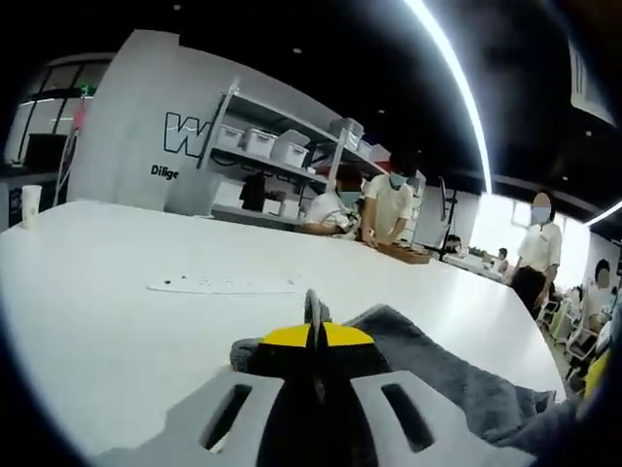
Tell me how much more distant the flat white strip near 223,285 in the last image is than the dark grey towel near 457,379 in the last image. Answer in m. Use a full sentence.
The additional distance from the camera to the flat white strip near 223,285 in the last image, beyond the dark grey towel near 457,379 in the last image, is 0.15 meters.
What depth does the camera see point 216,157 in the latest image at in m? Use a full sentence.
Point 216,157 in the latest image lies at roughly 2.19 meters from the camera.
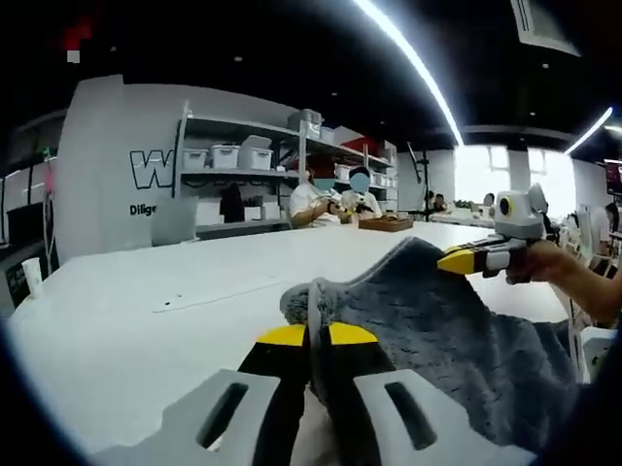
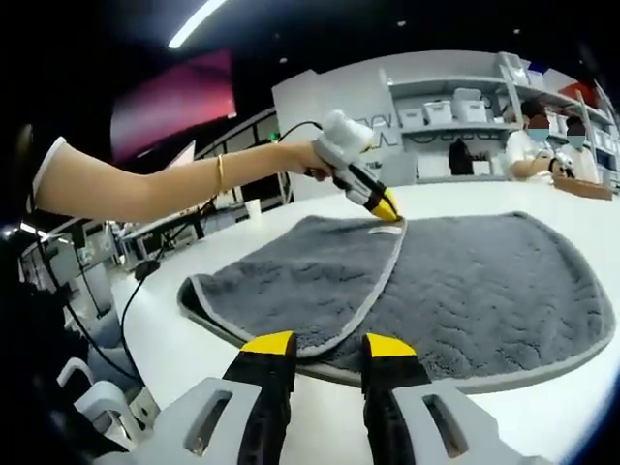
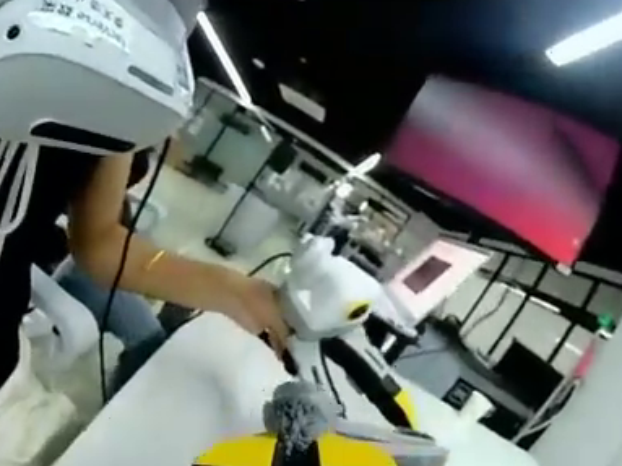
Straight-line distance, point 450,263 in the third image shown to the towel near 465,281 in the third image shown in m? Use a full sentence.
Measured point to point, point 450,263 in the third image shown and the towel near 465,281 in the third image shown are 0.04 meters apart.
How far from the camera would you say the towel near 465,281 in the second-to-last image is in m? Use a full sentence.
From where the picture was taken, the towel near 465,281 in the second-to-last image is about 0.15 meters away.
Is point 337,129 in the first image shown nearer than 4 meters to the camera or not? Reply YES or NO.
YES
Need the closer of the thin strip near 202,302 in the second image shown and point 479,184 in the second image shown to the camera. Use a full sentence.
Of point 479,184 in the second image shown and the thin strip near 202,302 in the second image shown, the one nearer the lens is the thin strip near 202,302 in the second image shown.
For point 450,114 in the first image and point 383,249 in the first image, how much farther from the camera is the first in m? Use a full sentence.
Compared with point 383,249 in the first image, point 450,114 in the first image is farther from the lens by 1.04 meters.
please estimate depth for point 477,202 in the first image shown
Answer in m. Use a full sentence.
From the lens, point 477,202 in the first image shown is about 4.25 meters away.
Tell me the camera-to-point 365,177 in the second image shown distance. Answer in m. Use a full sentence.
Point 365,177 in the second image shown has a depth from the camera of 2.23 meters.
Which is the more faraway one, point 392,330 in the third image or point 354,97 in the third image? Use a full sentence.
Out of point 392,330 in the third image and point 354,97 in the third image, the one further from the camera is point 354,97 in the third image.
